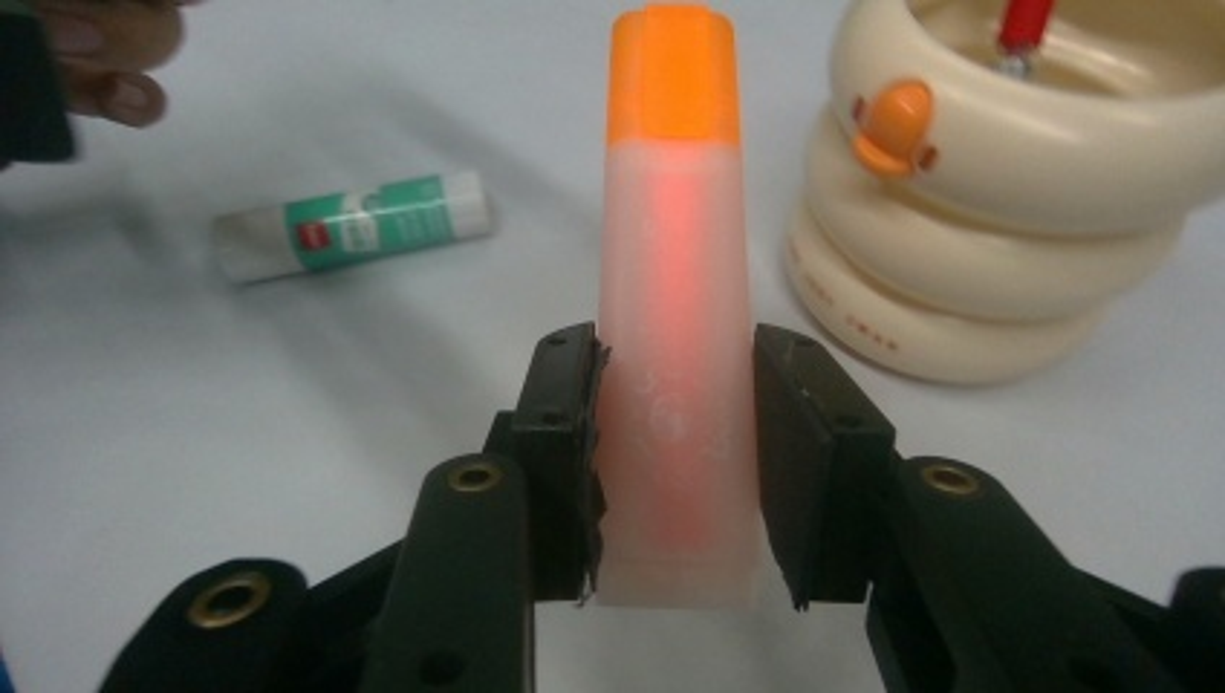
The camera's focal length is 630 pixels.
<question>Please tell me how long the glue stick located at (x=339, y=229) is. Use meters.</question>
<answer>0.094</answer>
<question>How wide is the glue stick located at (x=339, y=229), so I know how far to open the claw? Use meters.</question>
<answer>0.024</answer>
<question>The highlighter located at (x=674, y=411) or the cream ringed pen holder located at (x=1001, y=189), which one's closer?</question>
<answer>highlighter</answer>
